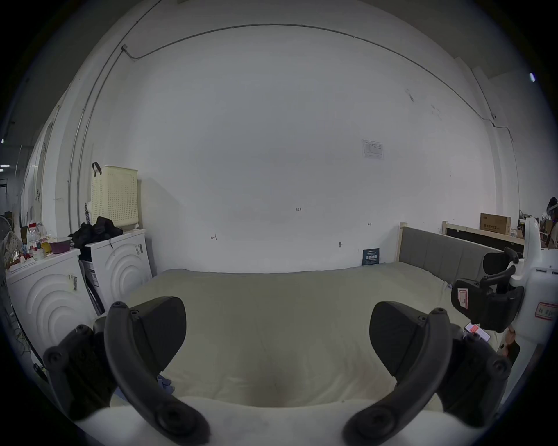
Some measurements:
Let me know the depth of pixel x=377, y=222. Give it in millimeters. Roughly is fine. 1256 mm
Report the depth value at pixel x=243, y=276. Give it in millimeters. Roughly is fine. 1129 mm
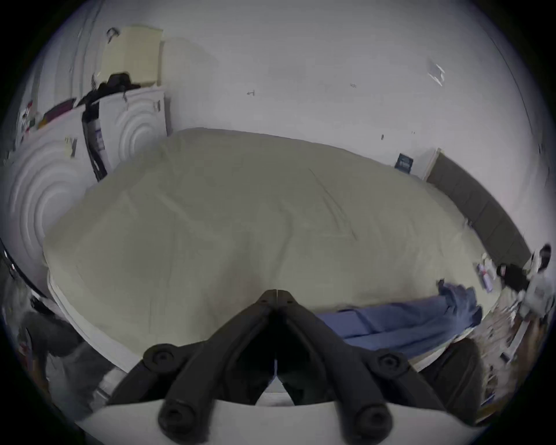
Let me know the depth of pixel x=237, y=149. Give it in millimeters. Roughly is fine. 657 mm
Report the depth value at pixel x=314, y=266. Give it in millimeters. Roughly is fine. 289 mm
